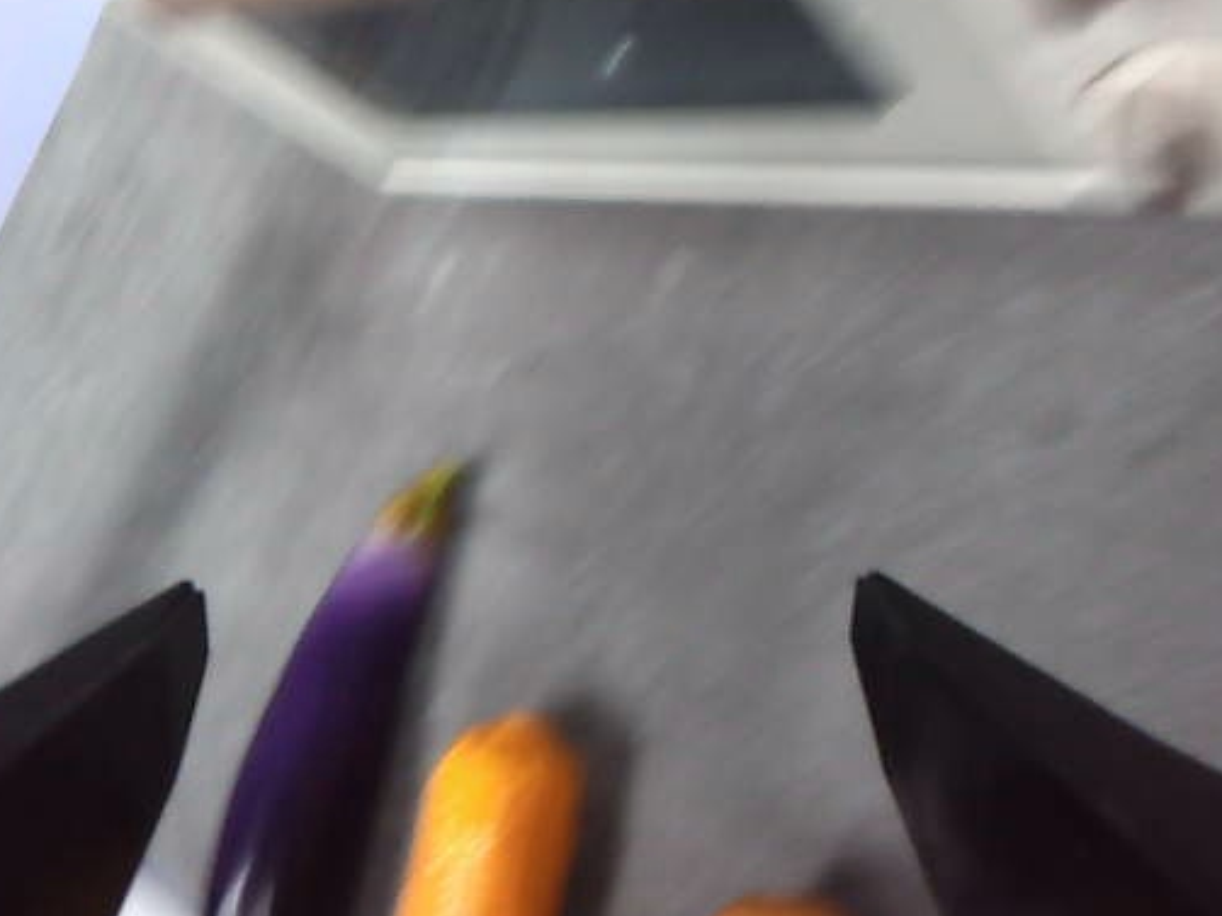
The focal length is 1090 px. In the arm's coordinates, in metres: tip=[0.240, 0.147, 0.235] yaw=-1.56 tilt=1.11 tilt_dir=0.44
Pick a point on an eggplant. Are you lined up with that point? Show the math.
Eggplant: at (343, 683)
Going straight down, the gripper lands at: (1099, 854)
Gap right in the picture ≈ -0.227 m
Gap up in the picture ≈ 0.071 m
Picture right, in the arm's axes = (cos(yaw), sin(yaw)) = (cos(-1.56), sin(-1.56)) = (0.011, -1.000)
Picture up, in the arm's axes = (-sin(yaw), cos(yaw)) = (1.000, 0.011)
Move = gap right × picture right + gap up × picture up = -0.227 × (0.011, -1.000) + 0.071 × (1.000, 0.011) = (0.069, 0.228) m
New position = tip + move = (0.240, 0.147) + (0.069, 0.228) = (0.309, 0.375) m
Length of the move = √(0.069² + 0.228²) = 0.238 m
Lined up (within 0.02 m)? 0.238 ≥ 0.02, so no
